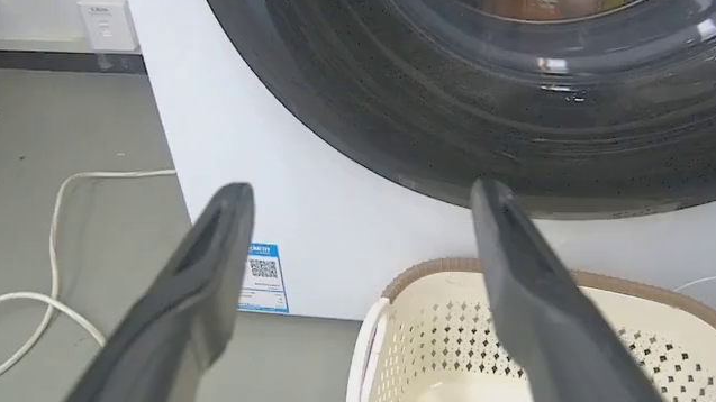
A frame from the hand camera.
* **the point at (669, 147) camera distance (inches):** 14
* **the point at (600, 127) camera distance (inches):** 14
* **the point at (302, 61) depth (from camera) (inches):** 14
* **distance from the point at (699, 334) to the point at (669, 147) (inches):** 7
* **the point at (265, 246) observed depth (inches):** 21
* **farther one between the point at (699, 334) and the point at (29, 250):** point at (29, 250)
